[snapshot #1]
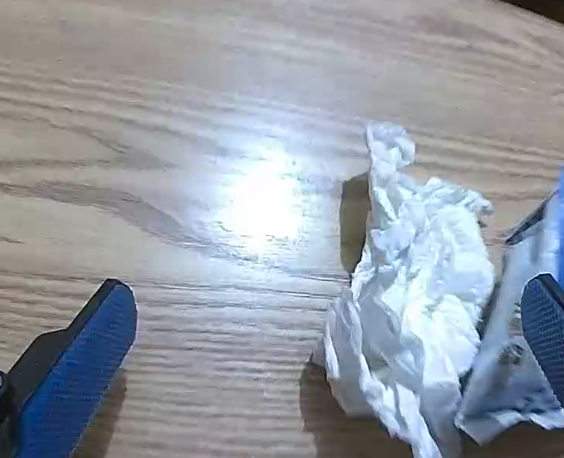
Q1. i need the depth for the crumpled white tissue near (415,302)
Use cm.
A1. 12.4

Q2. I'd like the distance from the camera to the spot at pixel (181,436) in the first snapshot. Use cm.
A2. 12.6

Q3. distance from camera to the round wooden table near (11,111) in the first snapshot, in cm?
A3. 16.5

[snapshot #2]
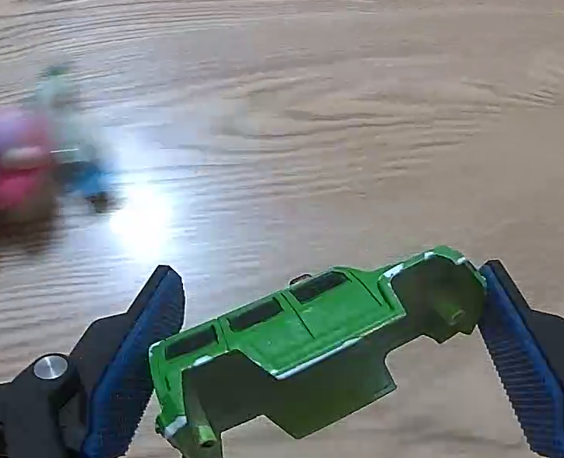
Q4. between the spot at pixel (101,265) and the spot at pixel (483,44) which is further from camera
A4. spot at pixel (483,44)

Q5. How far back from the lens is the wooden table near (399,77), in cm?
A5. 29.2

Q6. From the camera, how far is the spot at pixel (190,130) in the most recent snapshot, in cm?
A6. 24.4

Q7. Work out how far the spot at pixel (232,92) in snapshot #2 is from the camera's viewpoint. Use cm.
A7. 26.5

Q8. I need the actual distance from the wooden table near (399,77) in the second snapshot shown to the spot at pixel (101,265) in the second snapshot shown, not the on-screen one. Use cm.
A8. 21.4

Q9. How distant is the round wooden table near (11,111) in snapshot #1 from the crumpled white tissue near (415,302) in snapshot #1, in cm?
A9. 16.2

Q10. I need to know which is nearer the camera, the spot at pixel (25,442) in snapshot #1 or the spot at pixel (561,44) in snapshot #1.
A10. spot at pixel (25,442) in snapshot #1

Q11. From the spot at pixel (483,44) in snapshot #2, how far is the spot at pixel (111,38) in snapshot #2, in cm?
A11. 27.9

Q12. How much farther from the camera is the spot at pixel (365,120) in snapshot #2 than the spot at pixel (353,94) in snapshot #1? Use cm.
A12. 5.6

